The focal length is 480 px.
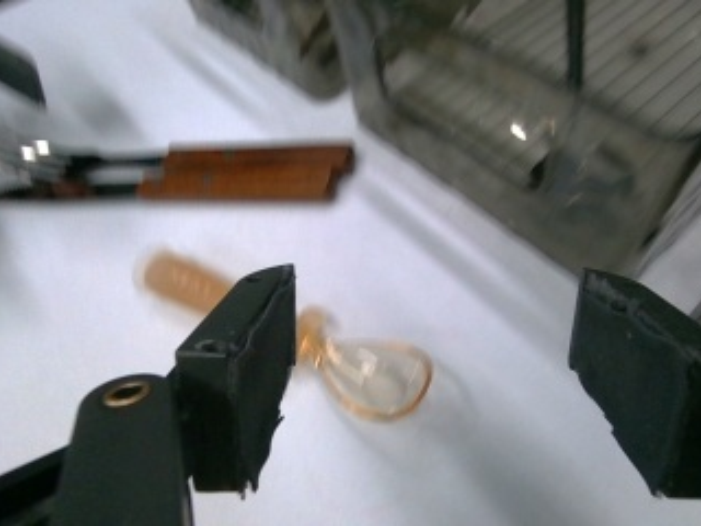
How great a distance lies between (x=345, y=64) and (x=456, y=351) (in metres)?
0.131

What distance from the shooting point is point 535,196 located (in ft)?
0.514

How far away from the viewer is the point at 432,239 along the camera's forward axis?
0.629ft

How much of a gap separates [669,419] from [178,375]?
7.1 centimetres

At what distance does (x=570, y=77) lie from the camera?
22.6 centimetres

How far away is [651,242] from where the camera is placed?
0.139m

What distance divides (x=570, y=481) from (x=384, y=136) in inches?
6.23

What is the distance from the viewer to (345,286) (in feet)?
0.623

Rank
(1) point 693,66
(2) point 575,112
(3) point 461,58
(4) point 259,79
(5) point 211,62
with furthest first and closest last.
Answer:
(5) point 211,62, (4) point 259,79, (1) point 693,66, (3) point 461,58, (2) point 575,112

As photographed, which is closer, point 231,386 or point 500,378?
point 231,386

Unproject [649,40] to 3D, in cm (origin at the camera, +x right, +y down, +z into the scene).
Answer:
(15.3, -11.4, 23.0)

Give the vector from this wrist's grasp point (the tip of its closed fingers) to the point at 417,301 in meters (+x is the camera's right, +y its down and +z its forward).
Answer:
(0.008, 0.008, 0.067)

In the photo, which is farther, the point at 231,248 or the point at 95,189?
the point at 95,189

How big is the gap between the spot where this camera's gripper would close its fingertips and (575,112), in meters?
0.062

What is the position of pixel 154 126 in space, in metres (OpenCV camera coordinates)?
(-0.110, -0.077, 0.277)

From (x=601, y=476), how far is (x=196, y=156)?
0.703 ft

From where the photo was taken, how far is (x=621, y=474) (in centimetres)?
13.3

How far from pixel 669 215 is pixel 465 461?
0.095 m

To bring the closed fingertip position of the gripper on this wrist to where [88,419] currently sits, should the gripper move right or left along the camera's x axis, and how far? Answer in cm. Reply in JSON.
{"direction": "left", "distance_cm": 5.1}

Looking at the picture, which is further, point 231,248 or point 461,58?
point 231,248

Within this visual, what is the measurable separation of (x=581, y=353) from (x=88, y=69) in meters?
0.353

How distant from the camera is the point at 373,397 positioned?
0.533 ft

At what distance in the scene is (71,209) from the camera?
9.96 inches

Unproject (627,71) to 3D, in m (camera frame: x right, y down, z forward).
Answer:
(0.135, -0.094, 0.221)

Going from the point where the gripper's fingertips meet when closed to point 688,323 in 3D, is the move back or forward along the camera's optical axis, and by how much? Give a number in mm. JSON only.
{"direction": "back", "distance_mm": 42}

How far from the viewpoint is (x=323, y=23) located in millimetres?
224

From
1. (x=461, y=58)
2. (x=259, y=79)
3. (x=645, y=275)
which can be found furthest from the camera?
(x=259, y=79)
